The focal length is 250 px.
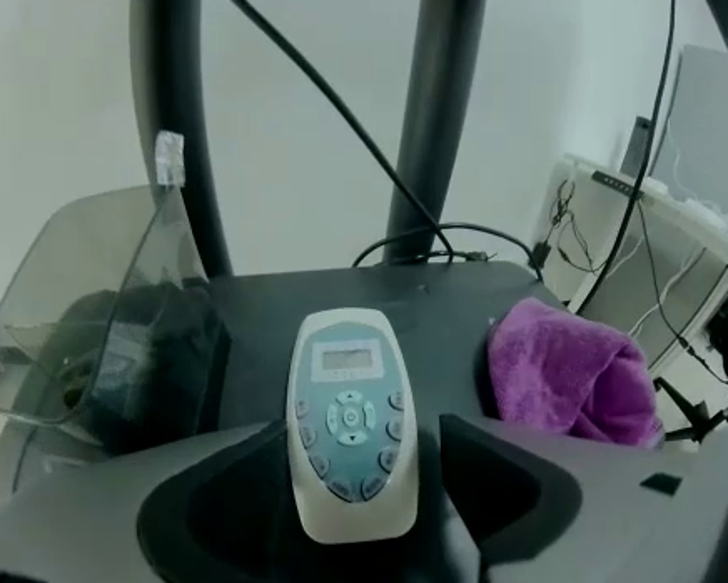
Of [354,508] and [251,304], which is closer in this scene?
[354,508]

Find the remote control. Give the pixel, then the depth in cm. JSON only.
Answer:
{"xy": [354, 421], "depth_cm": 8.4}

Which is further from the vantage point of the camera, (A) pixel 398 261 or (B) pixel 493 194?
(B) pixel 493 194

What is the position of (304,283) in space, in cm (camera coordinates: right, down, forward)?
(-4.8, -0.7, 20.1)

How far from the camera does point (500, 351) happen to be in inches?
5.26

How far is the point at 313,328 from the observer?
10.9 cm

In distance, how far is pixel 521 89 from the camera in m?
0.455

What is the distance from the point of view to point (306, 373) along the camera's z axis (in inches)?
3.82

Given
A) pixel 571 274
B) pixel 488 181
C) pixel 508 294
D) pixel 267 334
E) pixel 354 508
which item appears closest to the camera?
pixel 354 508

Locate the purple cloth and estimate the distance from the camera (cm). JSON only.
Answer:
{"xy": [571, 371], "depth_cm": 10.6}

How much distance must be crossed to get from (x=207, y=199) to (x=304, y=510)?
0.724ft

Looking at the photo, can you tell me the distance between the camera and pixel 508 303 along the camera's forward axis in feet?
0.635

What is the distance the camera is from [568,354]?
4.34 inches

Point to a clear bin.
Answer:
(87,333)

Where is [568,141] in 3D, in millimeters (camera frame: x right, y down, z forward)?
(600, -449, 557)

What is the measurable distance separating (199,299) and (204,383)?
0.043m

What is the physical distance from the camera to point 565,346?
11.3cm

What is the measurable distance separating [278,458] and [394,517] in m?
0.045

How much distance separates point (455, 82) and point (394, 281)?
0.165m

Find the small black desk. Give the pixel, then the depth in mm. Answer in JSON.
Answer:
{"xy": [446, 311], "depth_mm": 184}

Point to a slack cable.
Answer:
[289,50]

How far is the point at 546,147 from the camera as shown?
0.561 meters
